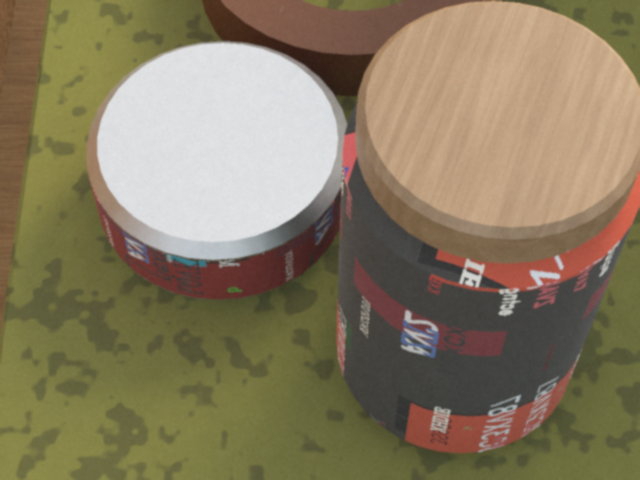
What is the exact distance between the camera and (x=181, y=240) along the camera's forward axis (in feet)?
1.334

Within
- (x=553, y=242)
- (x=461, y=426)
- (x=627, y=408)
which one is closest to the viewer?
(x=553, y=242)

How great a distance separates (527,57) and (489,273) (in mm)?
54

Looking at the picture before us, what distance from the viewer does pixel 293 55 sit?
463 mm

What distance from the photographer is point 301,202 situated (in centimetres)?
41.3

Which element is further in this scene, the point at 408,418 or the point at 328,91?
the point at 328,91

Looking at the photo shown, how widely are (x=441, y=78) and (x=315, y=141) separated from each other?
0.111 meters

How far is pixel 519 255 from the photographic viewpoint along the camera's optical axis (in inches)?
11.98

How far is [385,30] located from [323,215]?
0.082 metres

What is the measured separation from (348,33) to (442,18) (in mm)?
136

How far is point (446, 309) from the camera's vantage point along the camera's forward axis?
325mm

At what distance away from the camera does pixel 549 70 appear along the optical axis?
12.57 inches

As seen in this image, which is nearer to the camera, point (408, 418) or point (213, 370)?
point (408, 418)

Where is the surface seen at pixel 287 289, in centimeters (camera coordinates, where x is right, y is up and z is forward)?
(-1.1, -1.6, 43.7)

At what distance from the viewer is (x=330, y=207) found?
419mm

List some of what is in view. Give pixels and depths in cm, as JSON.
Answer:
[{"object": "jar", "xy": [481, 219], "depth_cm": 29.8}]

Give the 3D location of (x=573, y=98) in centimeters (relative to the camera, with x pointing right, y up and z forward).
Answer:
(6.0, 3.4, 31.5)

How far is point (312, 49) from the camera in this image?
0.457m
